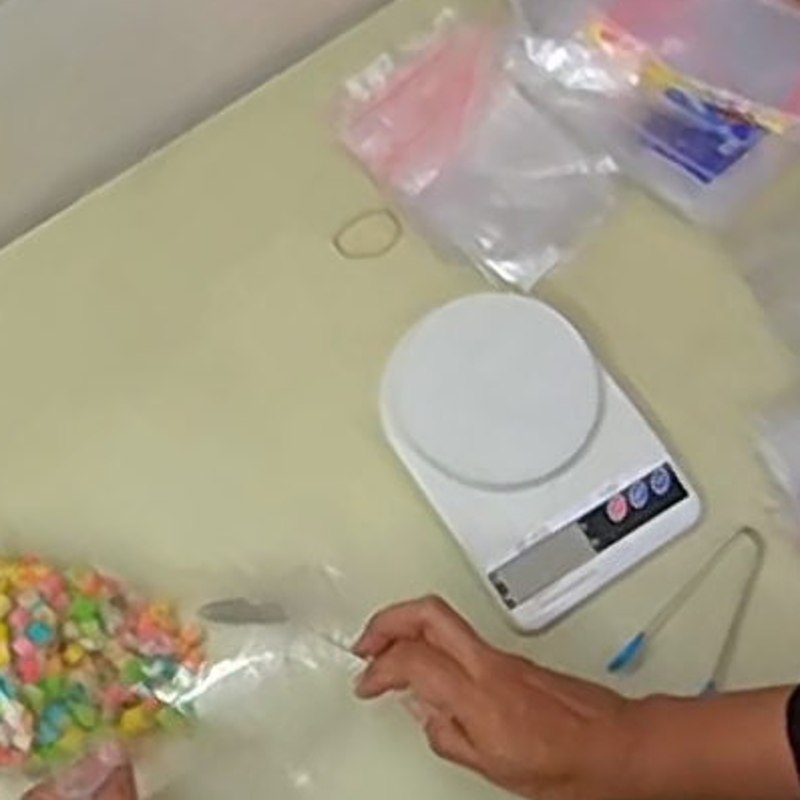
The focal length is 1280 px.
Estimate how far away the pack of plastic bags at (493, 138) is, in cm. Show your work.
Edges: (387, 51), (567, 258)
Actual size ≈ 16.8 cm
Size in the image = √((567 − 387)² + (258 − 51)²) = 274 px
Depth = focal length × actual size / size in the image = 1280 × 16.8 / 274 = 78.5 cm
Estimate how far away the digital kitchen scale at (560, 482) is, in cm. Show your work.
Edges: (433, 309), (618, 579)
Actual size ≈ 18.6 cm
Size in the image = √((618 − 433)² + (579 − 309)²) = 327 px
Depth = focal length × actual size / size in the image = 1280 × 18.6 / 327 = 72.8 cm
